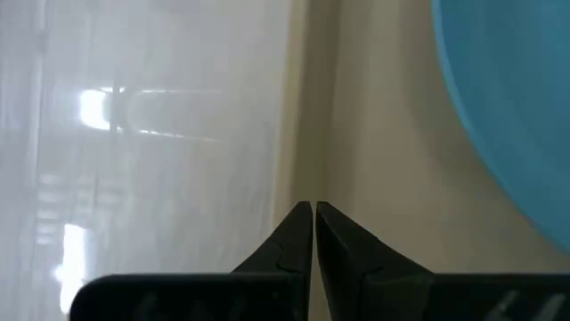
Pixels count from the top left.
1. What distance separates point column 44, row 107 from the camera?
Close to 255 mm.
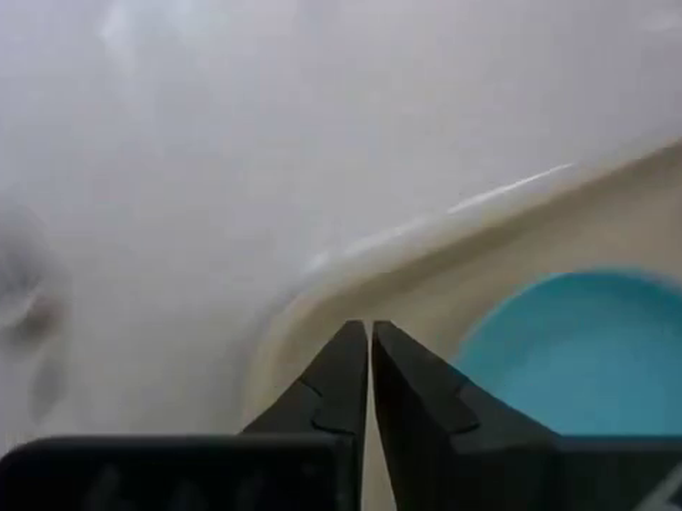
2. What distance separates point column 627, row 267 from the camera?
Close to 328 mm.
